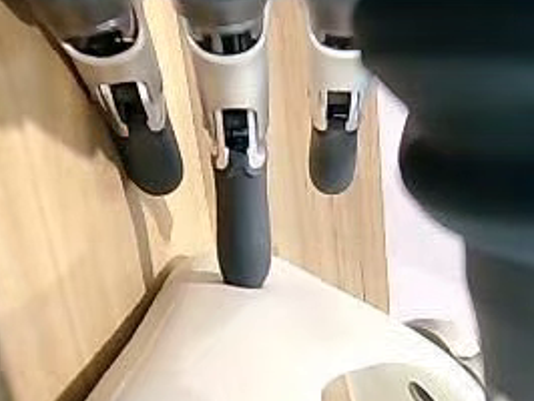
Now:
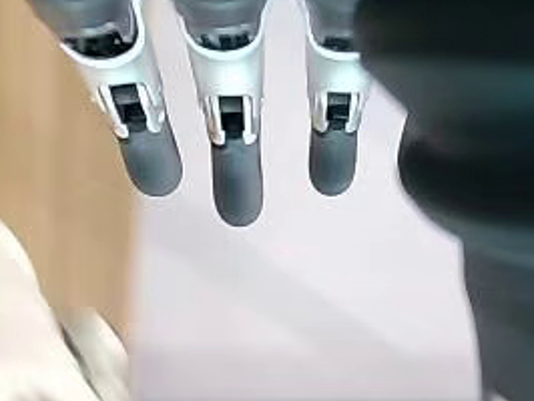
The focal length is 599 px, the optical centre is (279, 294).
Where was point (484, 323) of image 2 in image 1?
on the gripper
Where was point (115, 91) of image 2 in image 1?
on the gripper
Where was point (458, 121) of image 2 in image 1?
on the gripper
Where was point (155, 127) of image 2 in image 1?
on the gripper
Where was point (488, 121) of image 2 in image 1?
on the gripper
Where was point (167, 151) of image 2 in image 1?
on the gripper
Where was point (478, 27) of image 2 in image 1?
on the gripper
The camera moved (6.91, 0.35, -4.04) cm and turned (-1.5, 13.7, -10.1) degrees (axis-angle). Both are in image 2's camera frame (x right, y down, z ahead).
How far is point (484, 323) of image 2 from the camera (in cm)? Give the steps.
Same point in image 1: it moves with the camera, so can't triangulate
Depth by eye: about 6.1 cm
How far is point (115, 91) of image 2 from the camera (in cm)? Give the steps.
Same point in image 1: it moves with the camera, so can't triangulate
Depth by eye: about 13.2 cm
